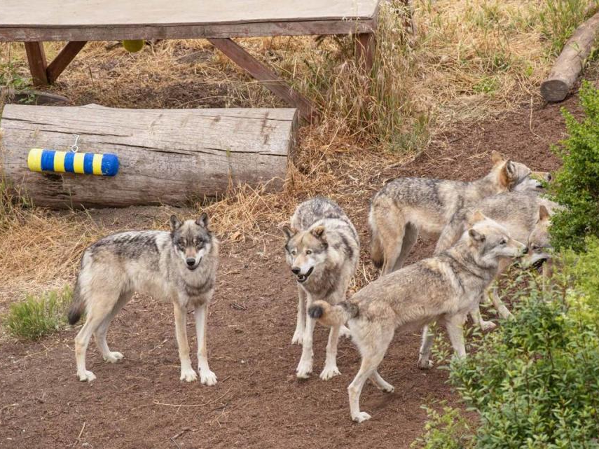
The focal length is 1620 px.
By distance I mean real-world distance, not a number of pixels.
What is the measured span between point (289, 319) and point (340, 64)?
5.96 meters

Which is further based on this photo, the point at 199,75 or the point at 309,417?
the point at 199,75

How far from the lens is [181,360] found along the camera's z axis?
13.6 m

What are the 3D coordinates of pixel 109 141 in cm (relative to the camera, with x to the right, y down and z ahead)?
(-219, -96, 1876)

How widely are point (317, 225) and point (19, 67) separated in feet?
45.9

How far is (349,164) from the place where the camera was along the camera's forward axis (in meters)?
19.6

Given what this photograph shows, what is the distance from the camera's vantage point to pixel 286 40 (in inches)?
1021

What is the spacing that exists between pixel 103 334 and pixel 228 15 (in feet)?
20.4

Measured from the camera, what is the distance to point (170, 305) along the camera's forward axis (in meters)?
16.2

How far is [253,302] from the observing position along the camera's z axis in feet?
51.7

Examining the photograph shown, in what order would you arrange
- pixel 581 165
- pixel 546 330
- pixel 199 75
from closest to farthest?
pixel 546 330 < pixel 581 165 < pixel 199 75

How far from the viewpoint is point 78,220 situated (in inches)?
761

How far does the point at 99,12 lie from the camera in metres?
20.3

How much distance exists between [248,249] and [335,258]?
4551 millimetres

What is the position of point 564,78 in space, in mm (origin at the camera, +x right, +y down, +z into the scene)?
(3298, -1823, 20224)

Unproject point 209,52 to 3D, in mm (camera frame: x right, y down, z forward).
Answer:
(-1517, -2894, 27286)

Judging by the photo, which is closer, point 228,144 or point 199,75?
point 228,144

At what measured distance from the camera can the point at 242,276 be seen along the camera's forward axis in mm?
16705

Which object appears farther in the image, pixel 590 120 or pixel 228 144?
pixel 228 144

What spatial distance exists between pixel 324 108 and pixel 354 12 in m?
2.00

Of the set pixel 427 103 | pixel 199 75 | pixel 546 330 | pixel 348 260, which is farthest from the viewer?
pixel 199 75

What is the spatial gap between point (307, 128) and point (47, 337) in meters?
5.92

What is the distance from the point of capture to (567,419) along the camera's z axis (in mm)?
7383
